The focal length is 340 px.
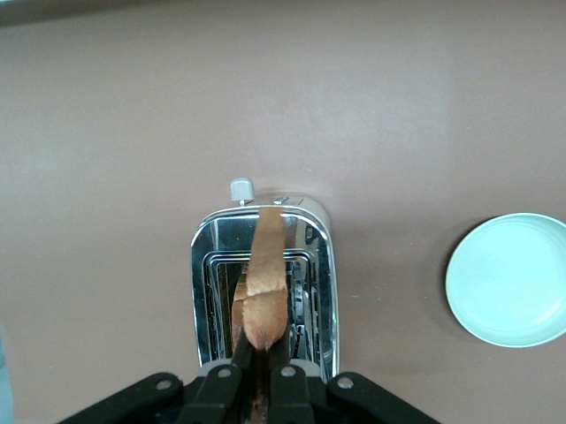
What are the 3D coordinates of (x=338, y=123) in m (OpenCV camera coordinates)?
(0.077, -0.136, 0.503)

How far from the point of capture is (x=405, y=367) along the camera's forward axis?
1.771 ft

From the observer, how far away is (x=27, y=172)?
566 mm

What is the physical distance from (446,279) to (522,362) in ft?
0.61

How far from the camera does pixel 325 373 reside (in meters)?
0.37

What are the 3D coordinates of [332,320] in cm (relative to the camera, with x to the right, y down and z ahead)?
(4.9, 11.0, 36.2)

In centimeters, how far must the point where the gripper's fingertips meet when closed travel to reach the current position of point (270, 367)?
4.0

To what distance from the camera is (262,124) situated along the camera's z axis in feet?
1.69

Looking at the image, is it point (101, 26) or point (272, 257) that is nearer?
point (272, 257)

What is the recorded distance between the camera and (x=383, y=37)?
18.97 inches

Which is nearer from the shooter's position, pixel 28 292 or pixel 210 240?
pixel 210 240

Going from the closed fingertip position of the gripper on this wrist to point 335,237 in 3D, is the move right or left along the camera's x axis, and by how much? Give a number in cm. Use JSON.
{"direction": "right", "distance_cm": 8.7}

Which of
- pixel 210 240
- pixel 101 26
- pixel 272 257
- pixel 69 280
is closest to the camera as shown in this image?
pixel 272 257

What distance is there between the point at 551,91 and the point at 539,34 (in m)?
0.08

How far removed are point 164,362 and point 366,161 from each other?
1.553 feet

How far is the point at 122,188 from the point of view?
551 millimetres

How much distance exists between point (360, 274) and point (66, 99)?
54.1 cm

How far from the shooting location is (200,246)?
358 mm

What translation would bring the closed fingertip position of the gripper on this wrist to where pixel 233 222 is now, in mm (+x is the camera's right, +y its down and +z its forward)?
(-43, -56, 187)

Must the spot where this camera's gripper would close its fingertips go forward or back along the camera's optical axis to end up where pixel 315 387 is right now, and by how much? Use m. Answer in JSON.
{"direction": "back", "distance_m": 0.048}

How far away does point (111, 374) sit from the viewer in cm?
59.8

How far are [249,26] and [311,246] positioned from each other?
352mm

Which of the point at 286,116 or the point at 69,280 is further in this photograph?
the point at 69,280

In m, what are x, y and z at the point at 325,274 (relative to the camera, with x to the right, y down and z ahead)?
(0.041, 0.060, 0.351)

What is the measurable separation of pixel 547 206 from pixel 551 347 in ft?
0.71

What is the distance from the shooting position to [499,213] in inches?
19.51

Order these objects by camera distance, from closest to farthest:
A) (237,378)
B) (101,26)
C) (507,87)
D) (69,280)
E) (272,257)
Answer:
(237,378) < (272,257) < (507,87) < (101,26) < (69,280)
